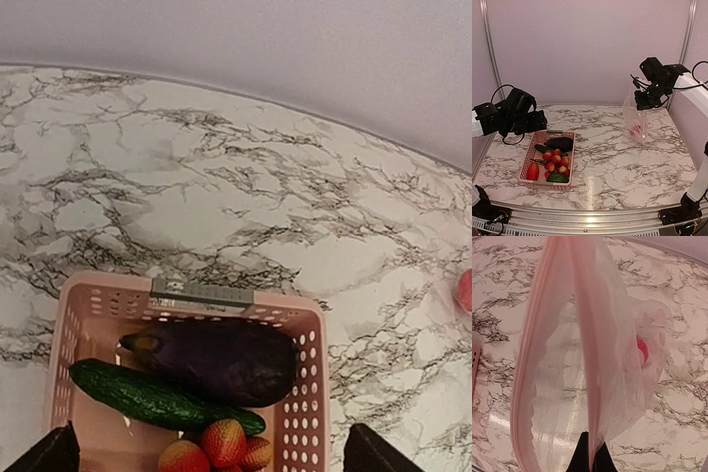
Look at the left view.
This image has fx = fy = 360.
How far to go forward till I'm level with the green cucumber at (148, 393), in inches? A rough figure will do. Still 5 inches.
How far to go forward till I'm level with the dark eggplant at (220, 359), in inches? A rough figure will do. Still 6 inches.
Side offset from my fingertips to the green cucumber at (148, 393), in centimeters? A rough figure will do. About 5 centimeters left, I think.
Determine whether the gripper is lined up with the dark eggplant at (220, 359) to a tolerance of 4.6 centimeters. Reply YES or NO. NO
